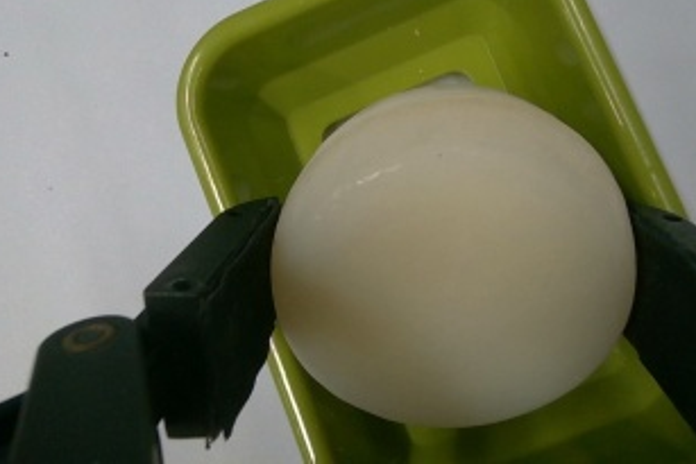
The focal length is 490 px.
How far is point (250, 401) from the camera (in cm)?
14.0
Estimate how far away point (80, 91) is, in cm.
15.3
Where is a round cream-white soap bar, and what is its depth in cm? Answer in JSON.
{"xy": [454, 238], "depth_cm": 7.4}
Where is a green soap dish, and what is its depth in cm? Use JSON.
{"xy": [459, 5], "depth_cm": 12.5}
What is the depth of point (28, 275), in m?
0.151
